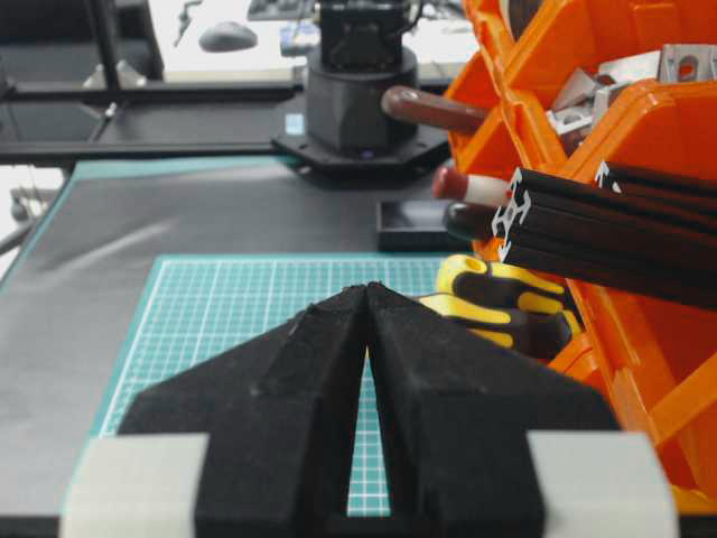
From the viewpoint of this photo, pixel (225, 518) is 6.7 cm away.
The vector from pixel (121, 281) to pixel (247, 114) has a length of 30.6 cm.
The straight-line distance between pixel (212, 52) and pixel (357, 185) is 41.3 cm.
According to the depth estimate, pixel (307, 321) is 11.8 cm from the camera.
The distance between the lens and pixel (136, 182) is 70.0 cm.
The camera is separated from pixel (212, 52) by 96.5 cm.
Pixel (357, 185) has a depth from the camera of 67.0 cm.
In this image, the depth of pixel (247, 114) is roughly 81.3 cm.
